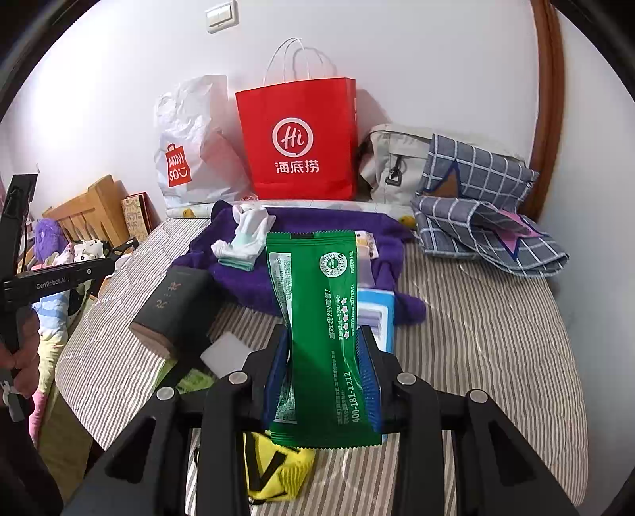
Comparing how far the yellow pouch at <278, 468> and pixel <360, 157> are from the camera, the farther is pixel <360, 157>.
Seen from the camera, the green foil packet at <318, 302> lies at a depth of 0.106 m.
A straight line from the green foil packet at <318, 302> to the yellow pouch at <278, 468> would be 0.170 m long.
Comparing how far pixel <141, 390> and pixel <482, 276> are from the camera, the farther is pixel <482, 276>.
